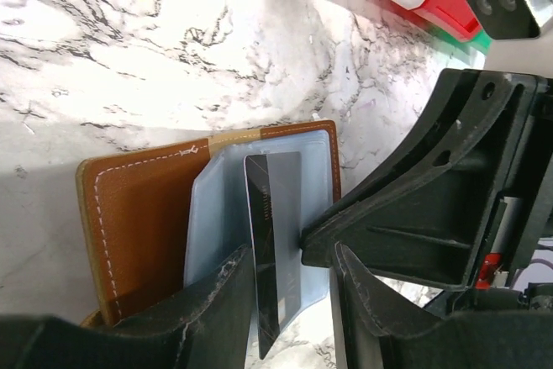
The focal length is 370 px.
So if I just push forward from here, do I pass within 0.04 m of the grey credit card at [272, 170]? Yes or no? Yes.
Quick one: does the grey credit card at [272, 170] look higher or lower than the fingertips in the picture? Higher.
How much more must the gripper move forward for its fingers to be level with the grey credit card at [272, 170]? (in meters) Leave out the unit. 0.033
